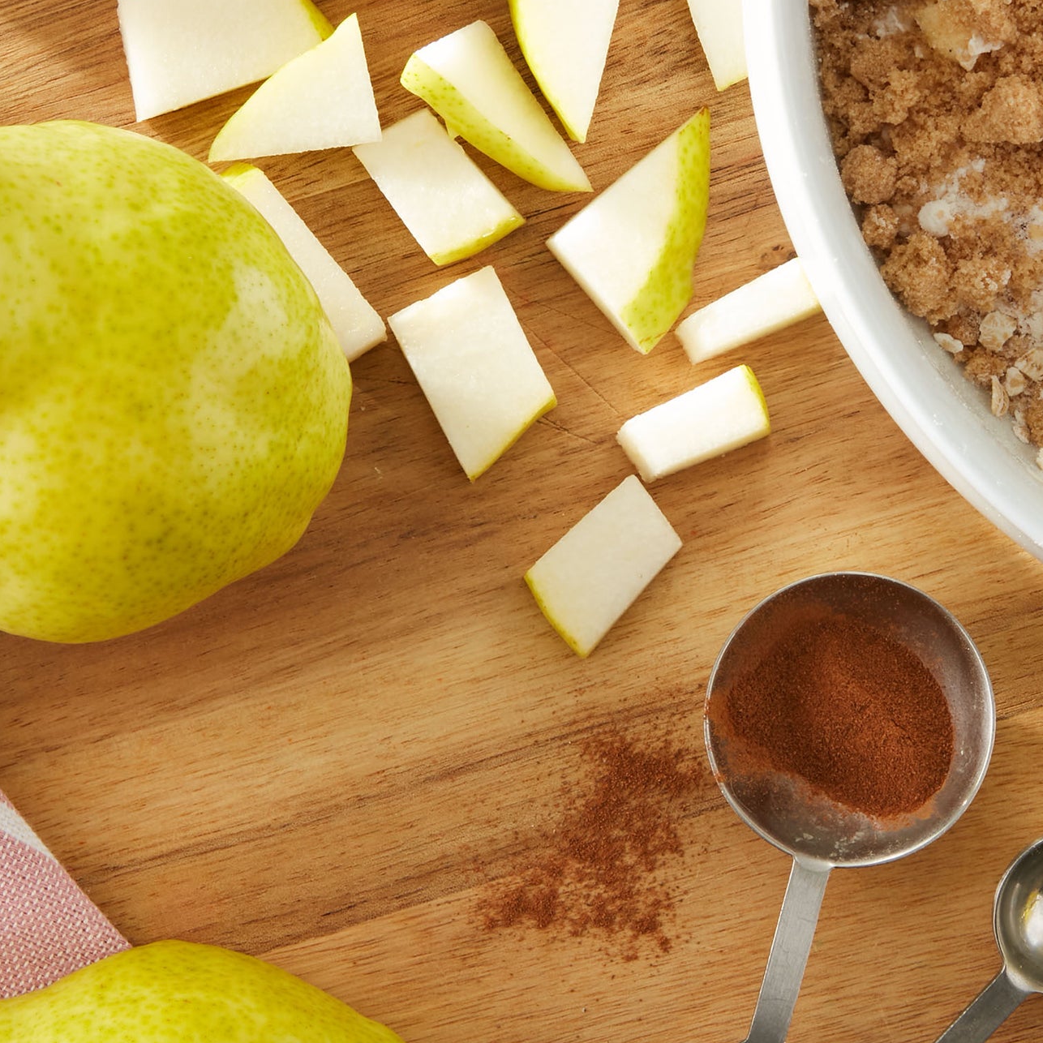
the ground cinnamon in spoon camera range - 421 mm
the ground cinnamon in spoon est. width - 37 mm
